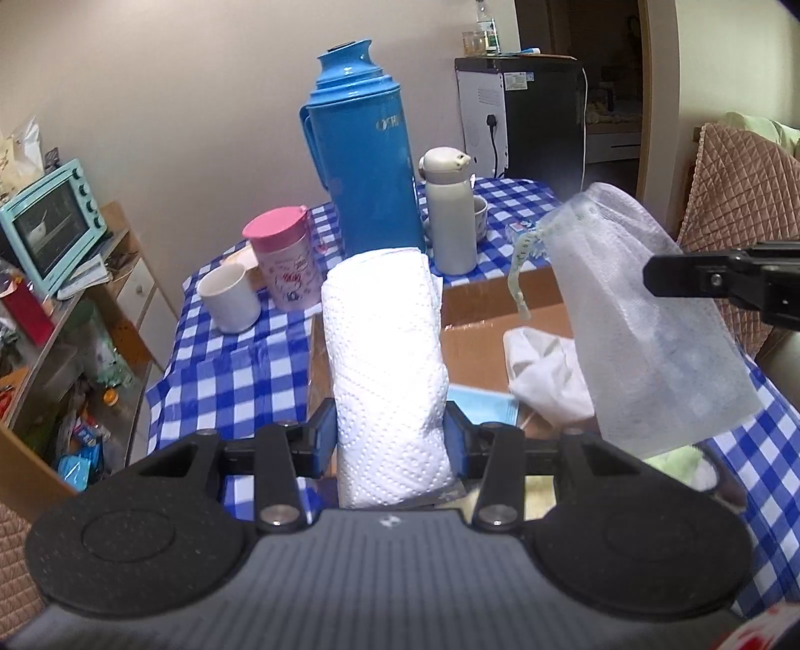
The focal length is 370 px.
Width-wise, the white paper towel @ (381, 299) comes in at 4.6 centimeters.
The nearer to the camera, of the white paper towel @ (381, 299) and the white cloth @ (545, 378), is the white paper towel.
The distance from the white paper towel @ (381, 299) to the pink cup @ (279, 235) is 36.4 centimeters.
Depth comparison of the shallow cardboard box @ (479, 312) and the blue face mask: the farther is the shallow cardboard box.
